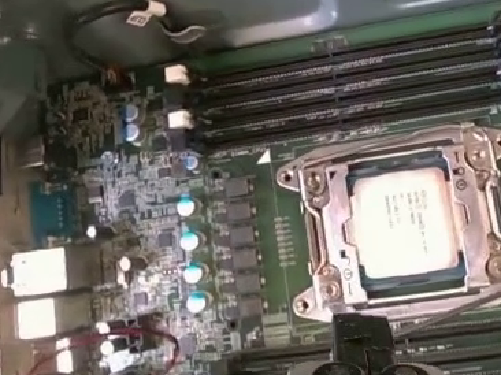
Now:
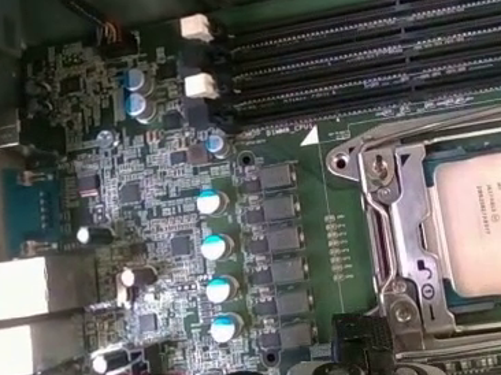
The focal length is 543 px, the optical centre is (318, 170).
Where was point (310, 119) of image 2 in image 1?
[264, 144]
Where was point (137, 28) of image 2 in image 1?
[133, 70]
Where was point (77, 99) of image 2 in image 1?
[85, 126]
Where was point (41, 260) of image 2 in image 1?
[61, 250]
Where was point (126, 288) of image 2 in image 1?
[124, 272]
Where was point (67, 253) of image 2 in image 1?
[80, 246]
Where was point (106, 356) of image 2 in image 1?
[108, 323]
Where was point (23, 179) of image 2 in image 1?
[44, 189]
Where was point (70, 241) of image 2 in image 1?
[81, 236]
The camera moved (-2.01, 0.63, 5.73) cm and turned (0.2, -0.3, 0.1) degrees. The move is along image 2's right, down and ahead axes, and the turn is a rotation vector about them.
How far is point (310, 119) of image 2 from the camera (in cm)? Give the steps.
Match in image 1: (264, 144)
Lens distortion: small
Without the rotation = (264, 144) rotated by (-0.2, 0.3, -0.1) degrees = (267, 146)
Disparity in x = 267 - 310 = -43 px
Pixels from centre = 267 - 318 = -51 px
Depth = (focal length * move right - pixels from centre * move ahead) / disparity = (543 * (-2.01) - (-51) * 5.73) / (-43) = (-1091.43 - (-292.23)) / (-43) = -799.2 / (-43) = 18.6 cm
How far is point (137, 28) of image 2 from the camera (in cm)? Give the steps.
Match in image 1: (133, 70)
Lens distortion: small
Without the rotation = (133, 70) rotated by (-0.2, 0.3, -0.1) degrees = (136, 72)
Disparity in y = 72 - 28 = 44 px
Pixels from centre = 72 - 170 = -98 px
Depth = (focal length * move down - pixels from centre * move ahead) / disparity = (543 * 0.63 - (-98) * 5.73) / 44 = (342.09 - (-561.54)) / 44 = 903.63 / 44 = 20.5 cm
